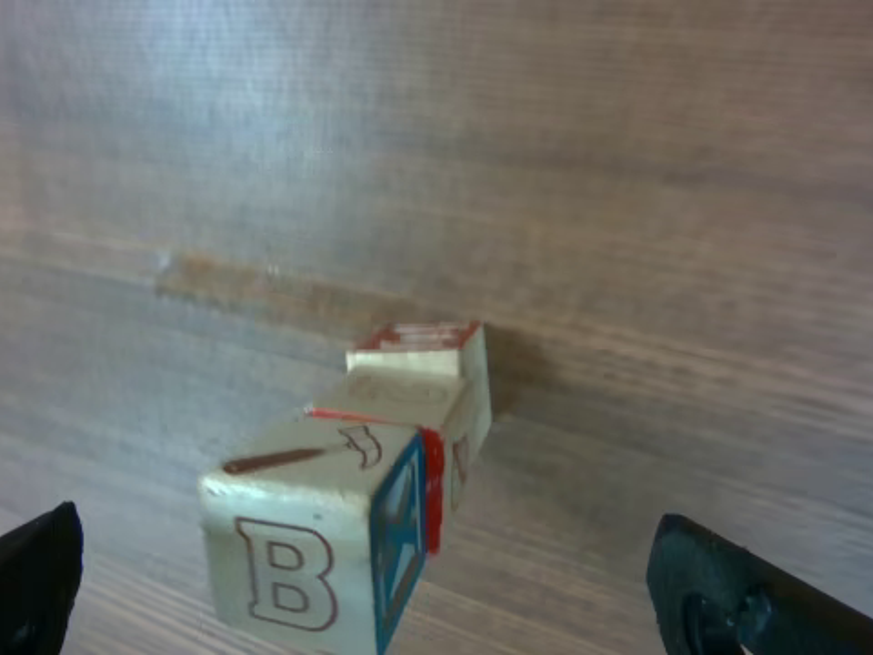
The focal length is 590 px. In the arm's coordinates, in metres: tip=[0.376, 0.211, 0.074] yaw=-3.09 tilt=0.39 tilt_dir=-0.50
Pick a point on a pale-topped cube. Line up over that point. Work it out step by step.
Pale-topped cube: pixel (311, 501)
Spot straight below the gripper: (364, 542)
Error right in the image ≈ -0.007 m
Error up in the image ≈ 0.009 m
Image right, in the arm's axes = (cos(yaw), sin(yaw)) = (cos(-3.09), sin(-3.09)) = (-0.999, -0.052)
Image up, in the arm's axes = (-sin(yaw), cos(yaw)) = (0.052, -0.999)
Move = error right · image right + error up · image up = -0.007 · (-0.999, -0.052) + 0.009 · (0.052, -0.999) = (0.007, -0.009) m
Target = tip + move = (0.376, 0.211) + (0.007, -0.009) = (0.383, 0.202) m
Length of the move = √(0.007² + (-0.009)²) = 0.011 m
Lined up already (within 0.02 m)? 0.011 < 0.02, so yes
